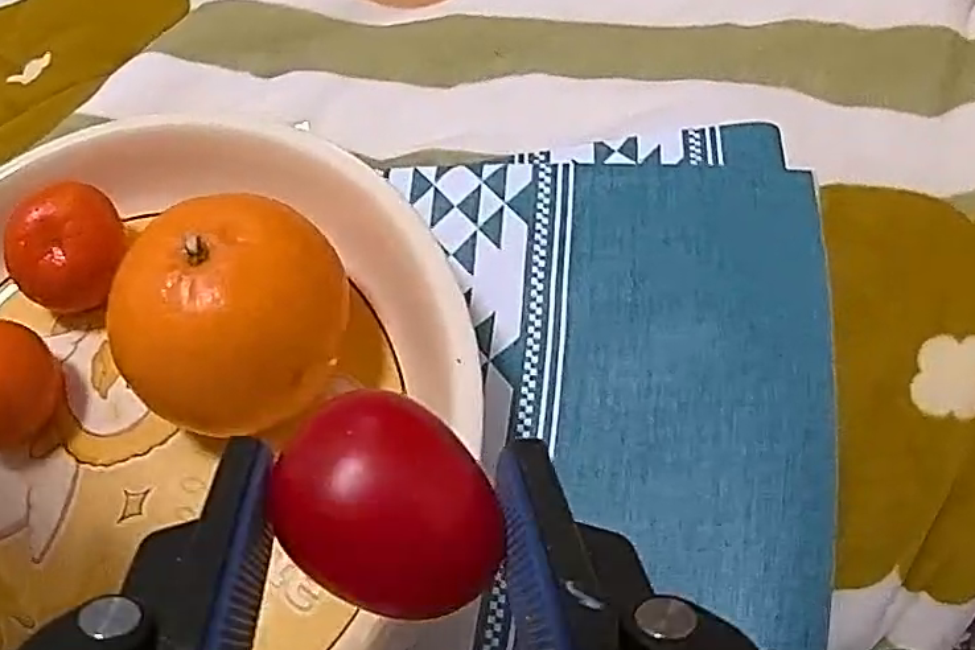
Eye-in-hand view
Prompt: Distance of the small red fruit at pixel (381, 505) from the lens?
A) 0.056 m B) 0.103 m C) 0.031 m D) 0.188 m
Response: B

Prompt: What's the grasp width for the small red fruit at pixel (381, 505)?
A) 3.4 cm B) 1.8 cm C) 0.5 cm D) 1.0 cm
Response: A

